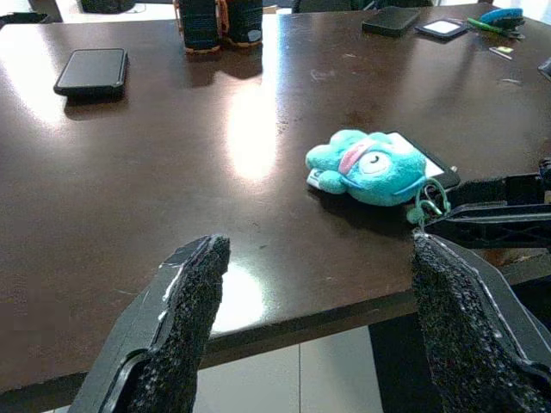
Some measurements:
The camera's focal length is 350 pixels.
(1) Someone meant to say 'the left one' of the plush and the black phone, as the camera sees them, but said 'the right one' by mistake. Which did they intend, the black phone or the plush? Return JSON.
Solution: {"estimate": "the black phone"}
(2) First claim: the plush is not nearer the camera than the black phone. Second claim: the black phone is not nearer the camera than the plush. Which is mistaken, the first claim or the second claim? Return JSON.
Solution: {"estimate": "the first claim"}
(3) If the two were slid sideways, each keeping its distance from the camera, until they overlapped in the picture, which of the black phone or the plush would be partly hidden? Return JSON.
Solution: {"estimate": "the black phone"}
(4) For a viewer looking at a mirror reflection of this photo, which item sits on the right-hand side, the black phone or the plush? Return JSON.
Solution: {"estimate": "the black phone"}
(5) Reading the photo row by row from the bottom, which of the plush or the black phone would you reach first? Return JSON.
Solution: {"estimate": "the plush"}
